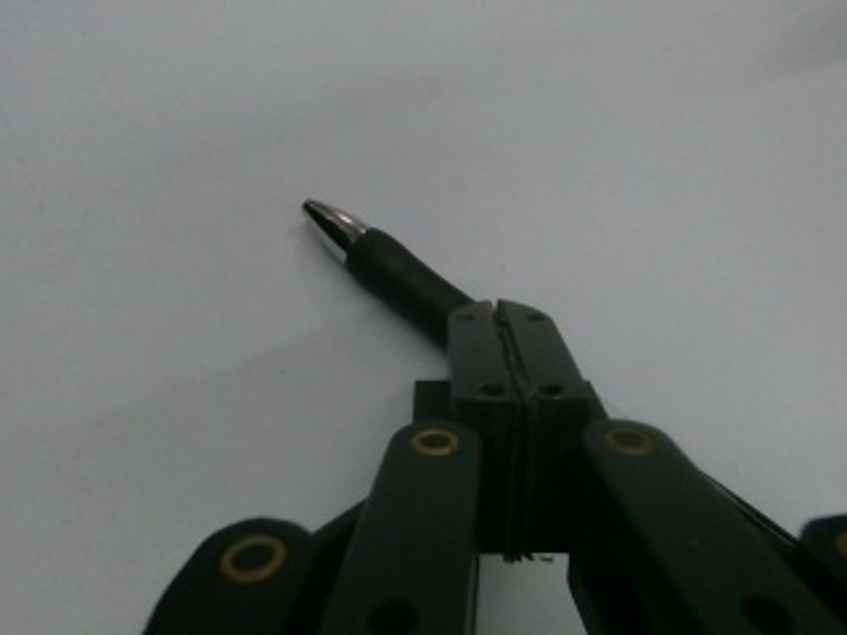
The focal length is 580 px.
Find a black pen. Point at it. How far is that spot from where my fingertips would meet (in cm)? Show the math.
Where the fingertips would meet: at (486, 350), depth ~ 11.2 cm
Black pen: at (385, 268), depth ~ 11.8 cm
Forward = object depth - fingertip depth = 11.8 - 11.2 = 0.6 cm
Right of the fingertips ~ -2.0 cm
Down from the fingertips ~ -1.6 cm
Straight-line distance = sqrt(forward**2 + right**2 + down**2) = sqrt(0.6**2 + (-2.0)**2 + (-1.6)**2) = 2.6 cm
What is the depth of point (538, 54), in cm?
15.7
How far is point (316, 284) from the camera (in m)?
0.12
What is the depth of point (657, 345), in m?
0.13
